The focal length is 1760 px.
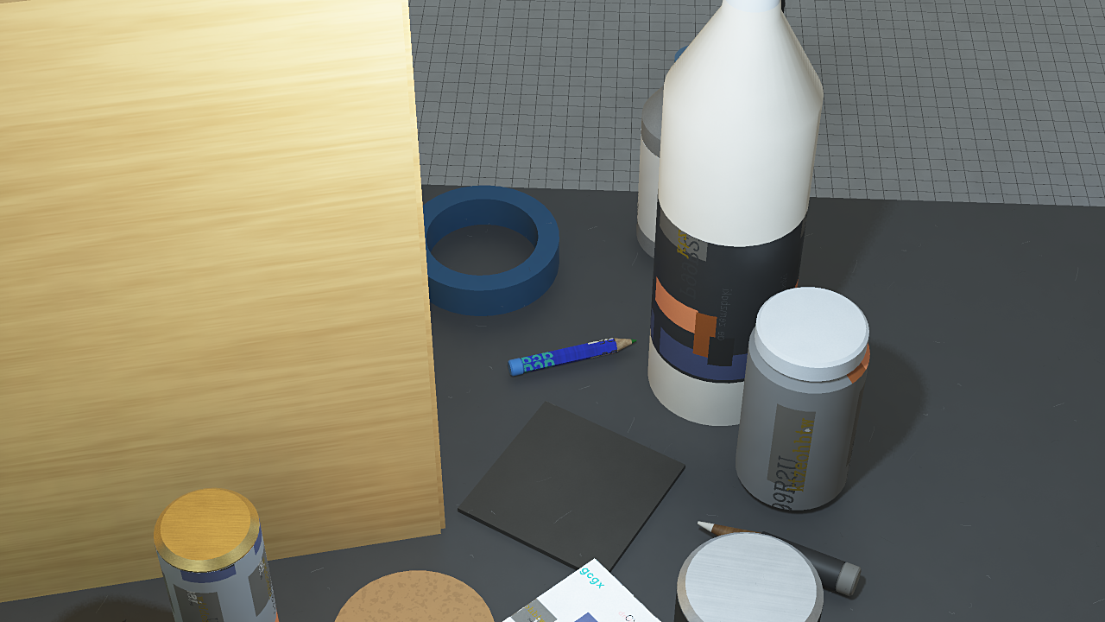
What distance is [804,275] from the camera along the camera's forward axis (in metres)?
1.204

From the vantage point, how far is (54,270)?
84.8 cm

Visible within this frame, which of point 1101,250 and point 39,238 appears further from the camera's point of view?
point 1101,250

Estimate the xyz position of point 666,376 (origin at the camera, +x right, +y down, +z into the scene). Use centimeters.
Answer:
(7.1, 4.1, 110.2)

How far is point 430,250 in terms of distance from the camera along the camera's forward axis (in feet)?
4.000

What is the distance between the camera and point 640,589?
3.352 feet

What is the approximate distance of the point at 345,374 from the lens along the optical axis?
0.938 metres

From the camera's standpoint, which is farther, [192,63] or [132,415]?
[132,415]

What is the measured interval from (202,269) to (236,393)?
0.303 ft

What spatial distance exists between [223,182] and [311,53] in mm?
84

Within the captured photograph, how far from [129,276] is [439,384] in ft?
1.024

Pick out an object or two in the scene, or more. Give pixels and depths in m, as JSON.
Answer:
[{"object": "pencil", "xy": [567, 355], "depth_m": 1.139}, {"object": "jar", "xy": [802, 397], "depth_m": 0.984}]

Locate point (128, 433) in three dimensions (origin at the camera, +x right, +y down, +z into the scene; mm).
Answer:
(-225, 65, 937)

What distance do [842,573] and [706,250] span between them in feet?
0.658

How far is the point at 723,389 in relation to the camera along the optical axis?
108.5 centimetres

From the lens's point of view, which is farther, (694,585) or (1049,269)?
(1049,269)

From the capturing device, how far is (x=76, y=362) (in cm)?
89.3

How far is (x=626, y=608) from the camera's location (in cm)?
80.8
